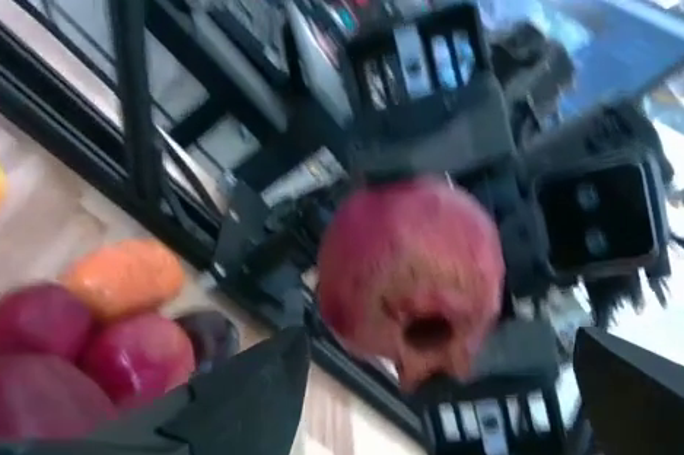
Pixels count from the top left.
Q: gripper-frame offset to the held red fruit (meters)? No need to be exact.
A: Left by 0.01 m, then up by 0.02 m, then back by 0.01 m
